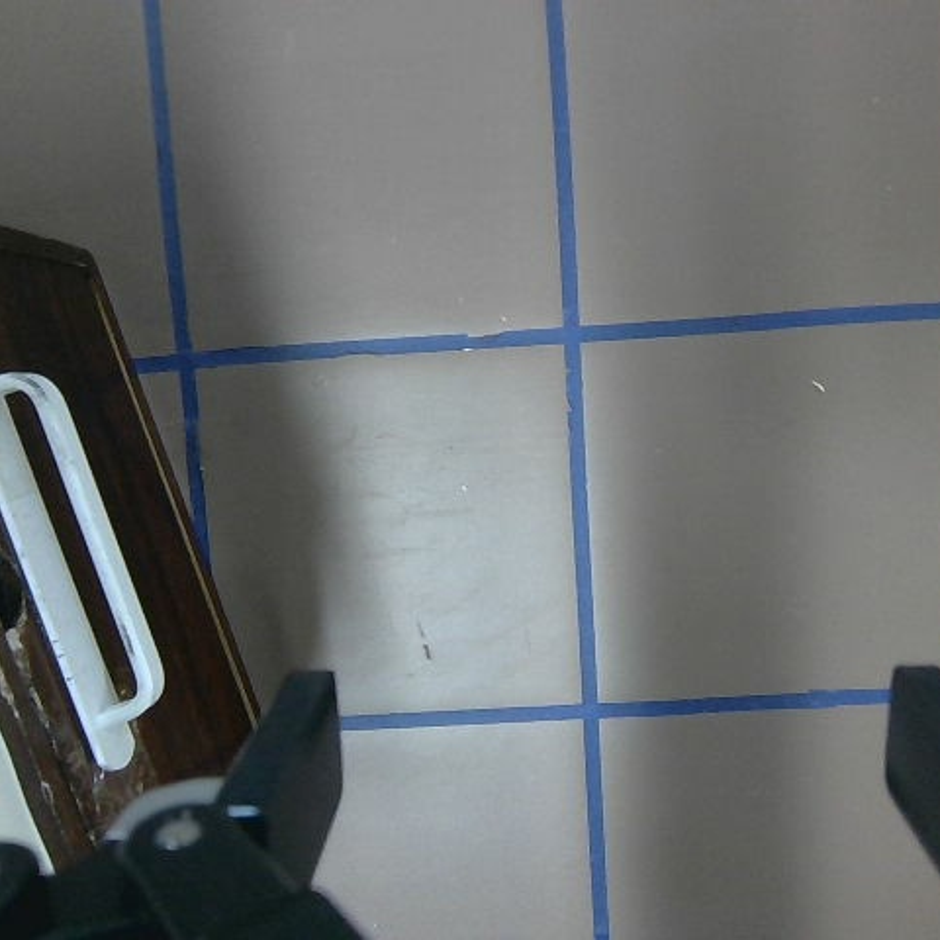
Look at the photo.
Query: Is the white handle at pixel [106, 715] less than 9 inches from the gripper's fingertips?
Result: No.
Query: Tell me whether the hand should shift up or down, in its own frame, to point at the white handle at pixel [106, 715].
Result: Down.
